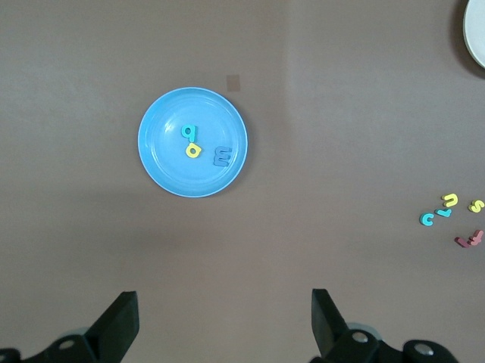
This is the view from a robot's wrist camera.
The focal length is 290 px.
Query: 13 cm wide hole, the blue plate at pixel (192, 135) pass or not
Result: No.
